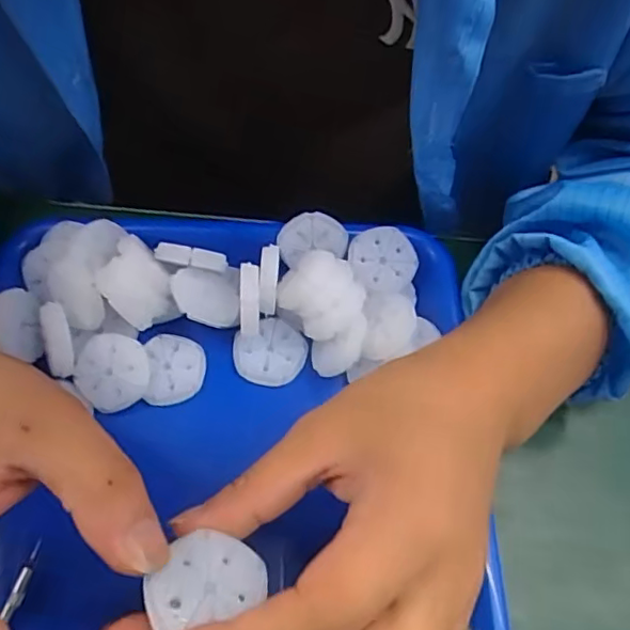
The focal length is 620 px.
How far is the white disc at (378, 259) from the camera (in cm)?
34.6
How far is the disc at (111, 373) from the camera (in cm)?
31.4
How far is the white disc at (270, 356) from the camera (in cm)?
33.2
